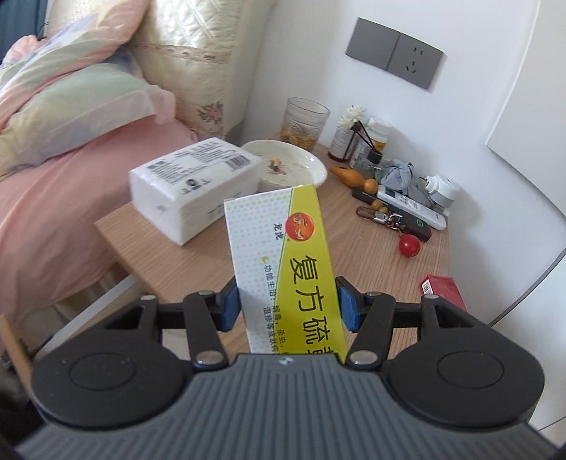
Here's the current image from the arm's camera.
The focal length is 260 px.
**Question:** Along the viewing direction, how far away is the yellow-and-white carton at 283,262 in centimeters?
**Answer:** Depth: 12.2 centimeters.

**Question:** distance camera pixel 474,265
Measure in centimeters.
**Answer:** It's 48.5 centimeters away.

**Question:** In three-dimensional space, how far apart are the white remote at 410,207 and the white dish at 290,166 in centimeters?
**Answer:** Roughly 21.5 centimeters in a straight line.

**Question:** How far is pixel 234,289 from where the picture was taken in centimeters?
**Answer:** Close to 11.7 centimeters.

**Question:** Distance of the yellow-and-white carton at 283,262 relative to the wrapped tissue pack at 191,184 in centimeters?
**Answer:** It's about 15.8 centimeters.

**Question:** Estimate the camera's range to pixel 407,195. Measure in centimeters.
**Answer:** Close to 44.3 centimeters.

